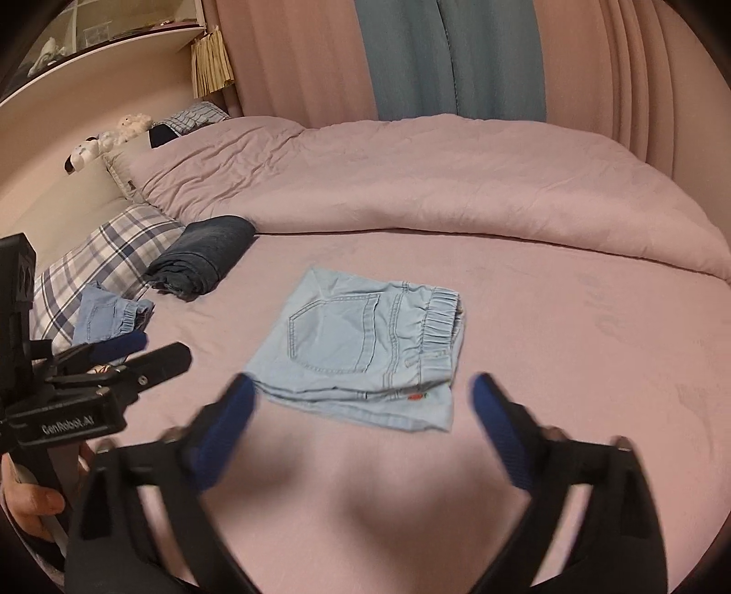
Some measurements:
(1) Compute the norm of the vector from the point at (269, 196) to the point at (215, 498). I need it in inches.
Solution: ~23.5 in.
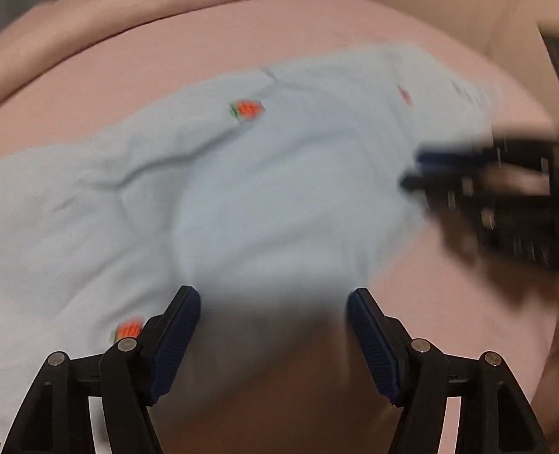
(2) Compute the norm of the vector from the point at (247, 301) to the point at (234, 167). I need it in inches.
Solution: ~3.0 in.
